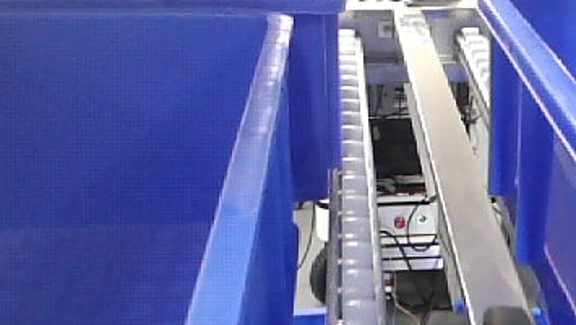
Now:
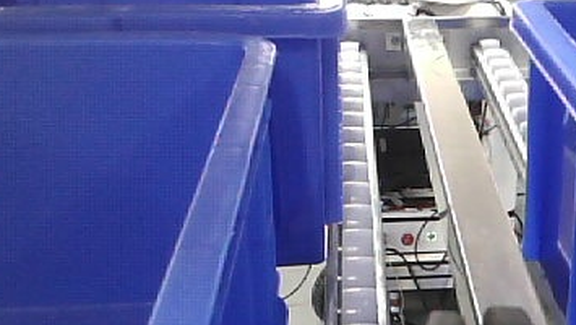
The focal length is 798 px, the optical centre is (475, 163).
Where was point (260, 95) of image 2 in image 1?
[283, 53]
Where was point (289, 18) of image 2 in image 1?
out of view
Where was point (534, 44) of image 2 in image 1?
[495, 23]
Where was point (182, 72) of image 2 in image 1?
[217, 39]
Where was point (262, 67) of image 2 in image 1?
[283, 32]
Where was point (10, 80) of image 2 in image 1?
[85, 44]
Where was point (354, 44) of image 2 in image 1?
[350, 31]
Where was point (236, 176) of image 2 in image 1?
[269, 100]
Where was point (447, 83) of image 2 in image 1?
[432, 64]
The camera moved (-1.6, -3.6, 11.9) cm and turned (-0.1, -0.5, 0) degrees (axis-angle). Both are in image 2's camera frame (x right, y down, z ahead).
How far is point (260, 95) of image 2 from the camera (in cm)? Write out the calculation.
In image 1: (283, 53)
Lens distortion: small
With the camera's turn undone = (283, 53) rotated by (0.1, 0.5, 0) degrees = (290, 52)
Shift in y = 52 − 95 = -43 px
Pixels from centre = 52 − 163 = -111 px
Depth = (focal length × move down − pixels from centre × move ahead) ÷ shift = (798 × (-3.6) − (-111) × 11.9) ÷ (-43) = (-2872.8 − (-1320.9)) ÷ (-43) = -1551.9 ÷ (-43) = 36.1 cm
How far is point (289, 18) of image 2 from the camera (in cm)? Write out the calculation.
In image 1: out of view, so can't triangulate
Depth ≈ 43.0 cm
